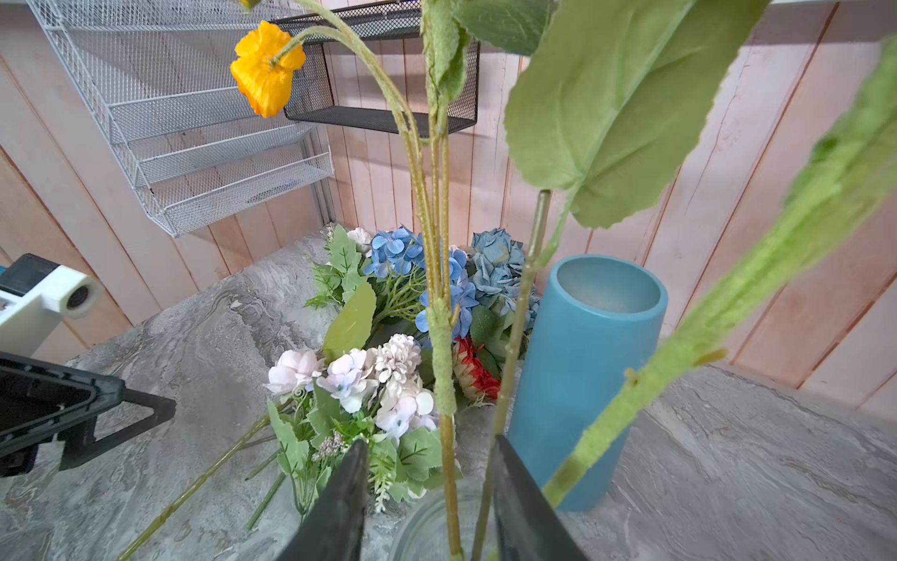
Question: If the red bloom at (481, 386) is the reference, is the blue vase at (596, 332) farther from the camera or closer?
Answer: closer

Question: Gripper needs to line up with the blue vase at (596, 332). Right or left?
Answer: right

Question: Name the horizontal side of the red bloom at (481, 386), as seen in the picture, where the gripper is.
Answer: left

